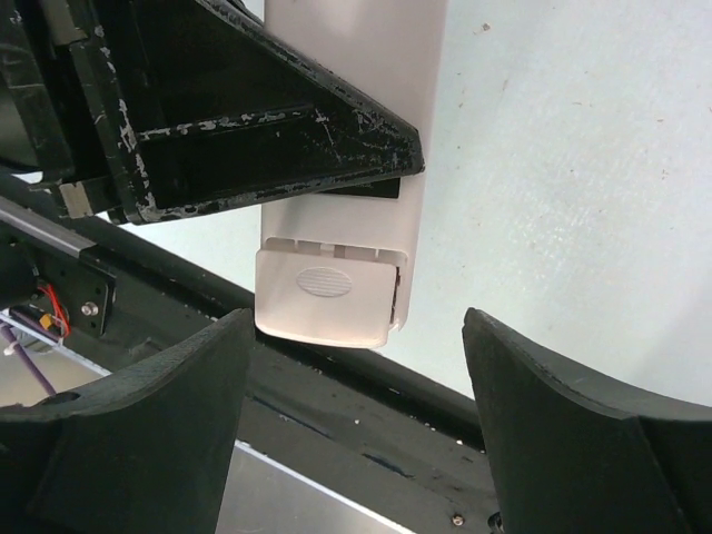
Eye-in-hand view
**Question:** Please report the distance between the lens and the spot at 264,359. In millimetres, please. Just the number.
**Answer:** 393

**Question:** Please report the distance between the lens and the spot at 517,429. In millimetres, please. Just the number.
**Answer:** 98

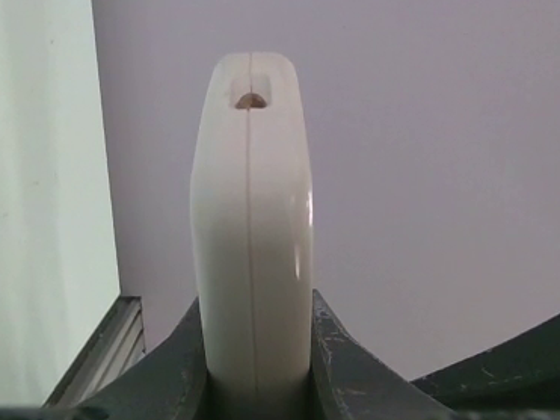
**Question:** Please report the distance between the lens and the spot at 447,224. In millimetres, please. Just the number.
**Answer:** 764

**Question:** Please report the distance between the lens and the spot at 201,92. In millimetres, please. Just the number.
**Answer:** 732

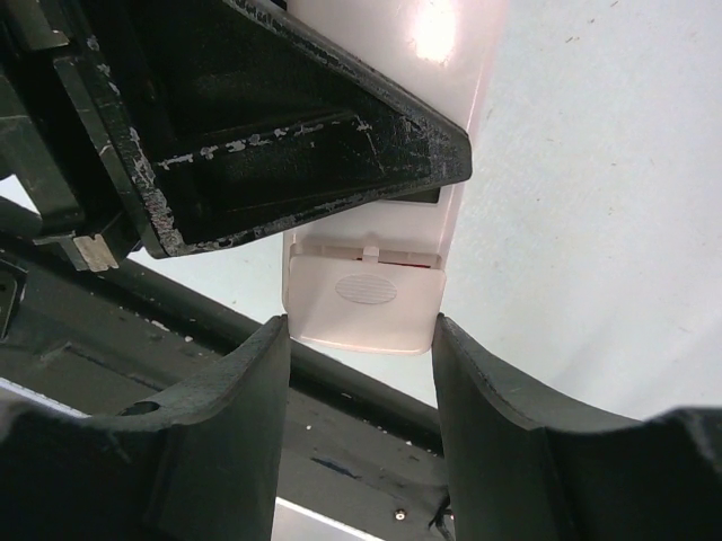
**Question:** Please report the distance between the lens and the spot at 96,250. In millimetres, please. Just the number.
**Answer:** 99

**Question:** Please report the distance between the lens and the spot at 663,247. In millimetres, please. Just the number.
**Answer:** 324

